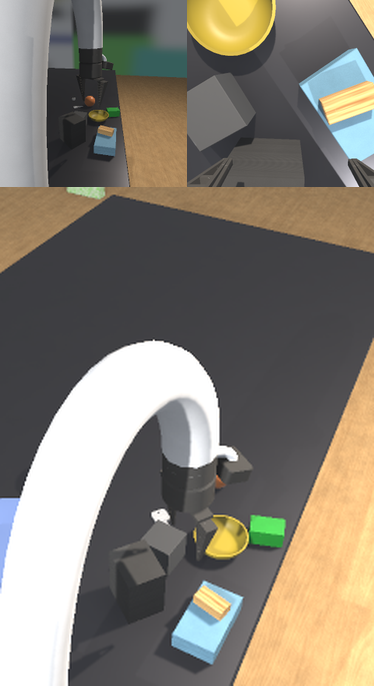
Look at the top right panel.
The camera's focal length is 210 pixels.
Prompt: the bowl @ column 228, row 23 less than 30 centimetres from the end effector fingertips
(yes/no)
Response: yes

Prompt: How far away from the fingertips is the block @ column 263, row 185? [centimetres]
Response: approximately 6.2 centimetres

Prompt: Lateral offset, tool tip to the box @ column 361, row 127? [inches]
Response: 2.9 inches right

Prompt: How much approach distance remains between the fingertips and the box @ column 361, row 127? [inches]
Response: approximately 3.8 inches

